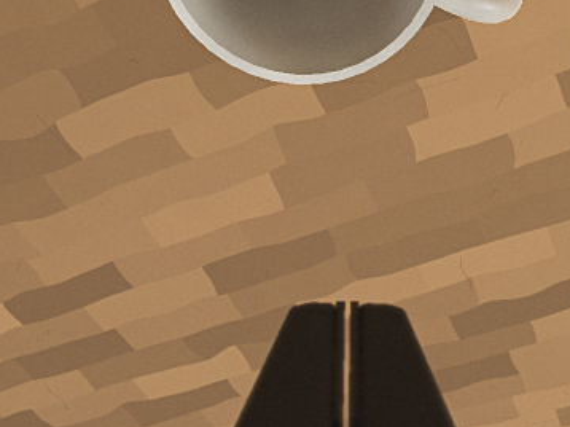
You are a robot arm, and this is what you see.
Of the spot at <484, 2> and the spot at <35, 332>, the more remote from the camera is the spot at <35, 332>.
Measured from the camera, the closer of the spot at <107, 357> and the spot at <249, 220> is the spot at <249, 220>.
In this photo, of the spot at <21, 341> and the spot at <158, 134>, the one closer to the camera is the spot at <158, 134>.
